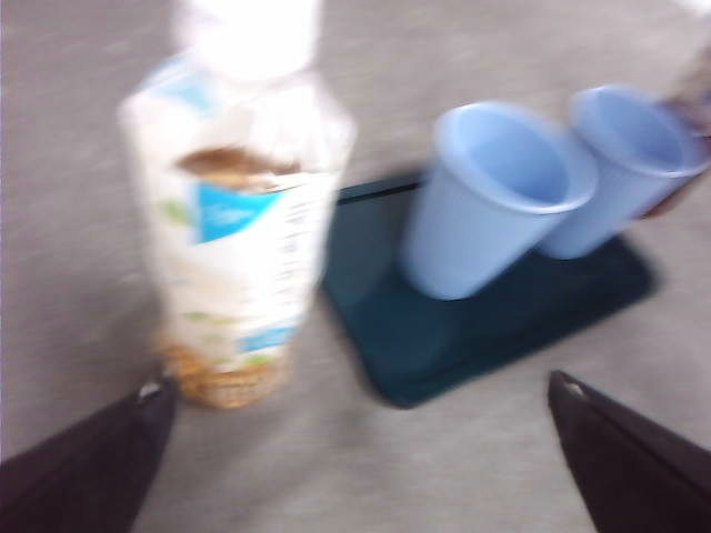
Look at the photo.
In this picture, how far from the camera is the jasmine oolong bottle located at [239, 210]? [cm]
13.5
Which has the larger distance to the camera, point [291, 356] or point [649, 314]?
point [649, 314]
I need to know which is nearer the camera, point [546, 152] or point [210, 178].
point [210, 178]
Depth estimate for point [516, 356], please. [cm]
32.7
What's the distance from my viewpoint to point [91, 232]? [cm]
30.8
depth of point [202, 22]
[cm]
11.3
